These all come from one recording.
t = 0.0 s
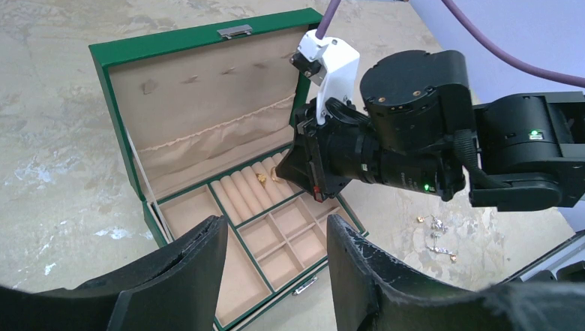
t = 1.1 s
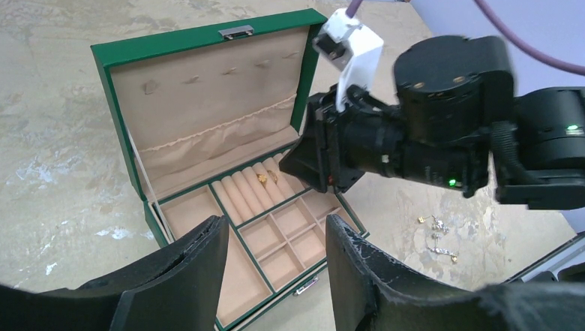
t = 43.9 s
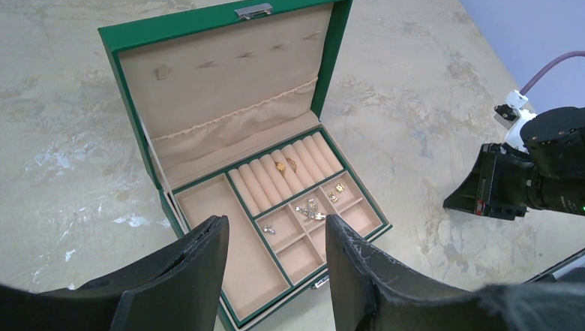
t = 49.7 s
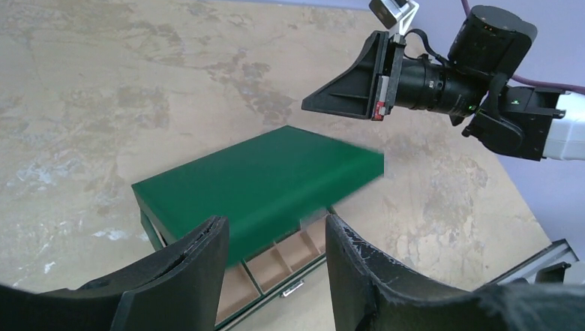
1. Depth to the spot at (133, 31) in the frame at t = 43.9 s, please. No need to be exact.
9 inches.
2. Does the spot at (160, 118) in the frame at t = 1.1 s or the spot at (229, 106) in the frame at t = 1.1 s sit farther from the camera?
The spot at (229, 106) in the frame at t = 1.1 s.
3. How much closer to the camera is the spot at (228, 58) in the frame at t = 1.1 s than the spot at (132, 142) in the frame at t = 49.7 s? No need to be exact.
6 inches.
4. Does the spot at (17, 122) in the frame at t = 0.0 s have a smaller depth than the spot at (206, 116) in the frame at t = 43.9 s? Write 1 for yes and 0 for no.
0
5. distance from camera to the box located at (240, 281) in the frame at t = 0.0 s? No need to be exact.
14 inches.
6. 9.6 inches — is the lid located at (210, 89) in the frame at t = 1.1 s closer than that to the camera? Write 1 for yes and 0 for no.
0
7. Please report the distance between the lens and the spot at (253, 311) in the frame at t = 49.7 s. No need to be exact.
14 inches.
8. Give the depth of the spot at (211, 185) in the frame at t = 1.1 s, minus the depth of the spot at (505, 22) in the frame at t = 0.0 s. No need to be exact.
-13 inches.
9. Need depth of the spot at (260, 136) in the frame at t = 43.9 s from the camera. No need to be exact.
16 inches.
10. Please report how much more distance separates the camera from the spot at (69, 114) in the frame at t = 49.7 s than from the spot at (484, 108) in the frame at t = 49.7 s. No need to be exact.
4 inches.
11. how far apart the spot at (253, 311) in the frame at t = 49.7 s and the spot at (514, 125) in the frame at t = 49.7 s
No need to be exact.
14 inches.
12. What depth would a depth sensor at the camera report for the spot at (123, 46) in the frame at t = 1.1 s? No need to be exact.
10 inches.
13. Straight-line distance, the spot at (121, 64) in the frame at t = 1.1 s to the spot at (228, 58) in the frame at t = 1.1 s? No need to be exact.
4 inches.
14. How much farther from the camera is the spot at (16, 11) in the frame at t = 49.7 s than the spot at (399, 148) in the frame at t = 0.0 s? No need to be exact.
10 inches.
